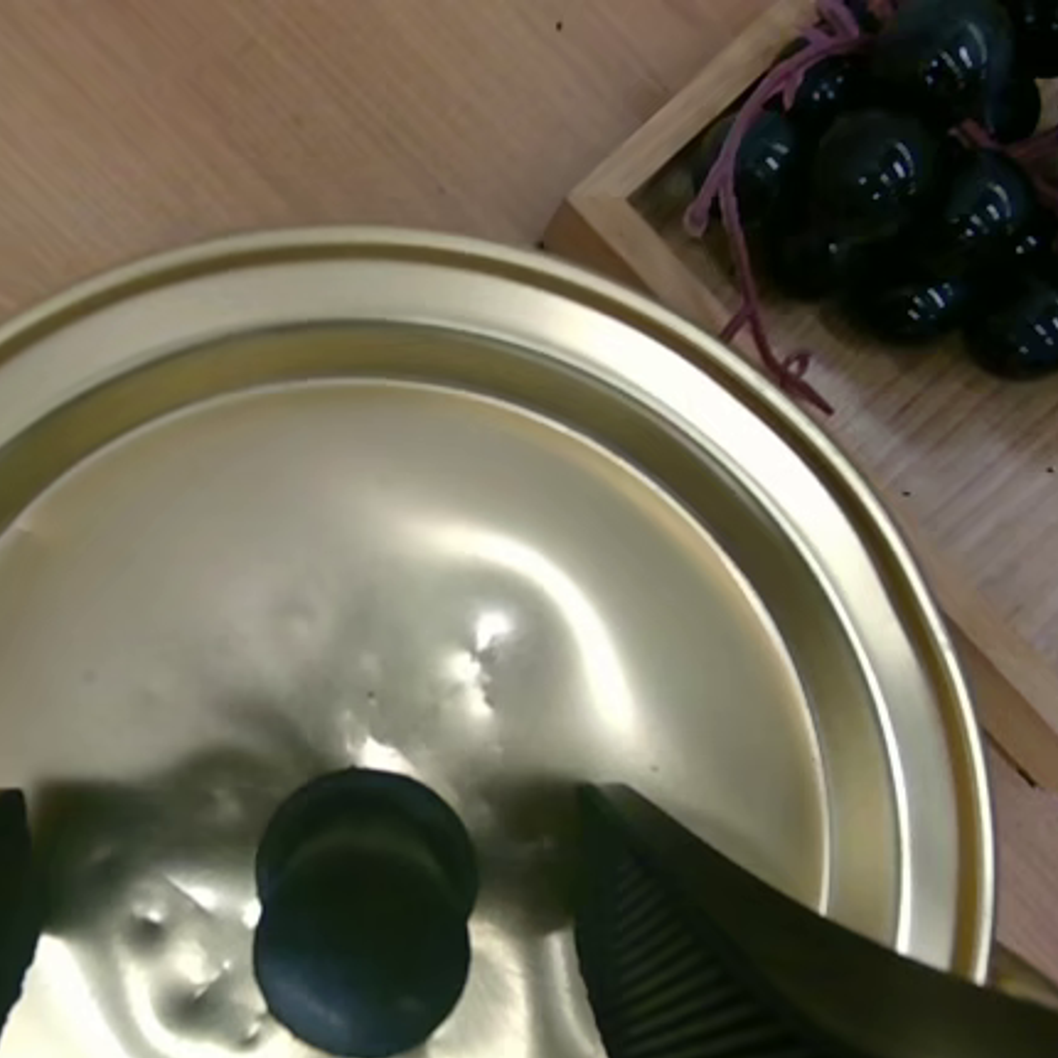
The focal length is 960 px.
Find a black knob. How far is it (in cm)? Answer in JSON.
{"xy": [365, 909], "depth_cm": 9.7}
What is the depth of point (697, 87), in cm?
17.7
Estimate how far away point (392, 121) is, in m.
0.198
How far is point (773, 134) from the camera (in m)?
0.164
